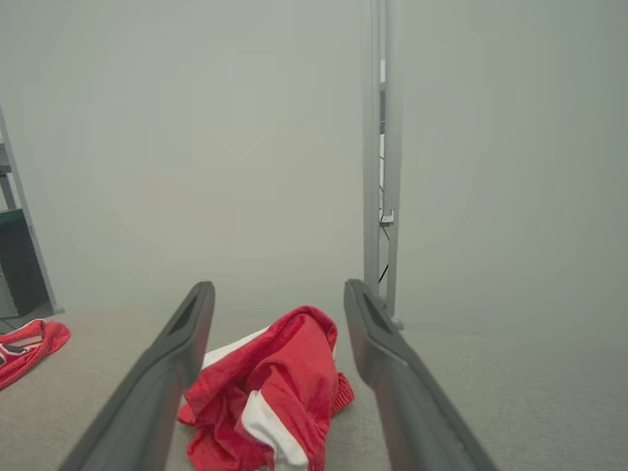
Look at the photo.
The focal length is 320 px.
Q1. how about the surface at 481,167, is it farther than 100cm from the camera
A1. no

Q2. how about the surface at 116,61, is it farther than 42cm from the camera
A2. yes

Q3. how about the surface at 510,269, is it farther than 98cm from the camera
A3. no

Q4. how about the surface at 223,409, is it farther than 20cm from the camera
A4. yes

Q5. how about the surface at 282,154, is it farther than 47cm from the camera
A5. yes

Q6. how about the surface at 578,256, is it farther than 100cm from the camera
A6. no

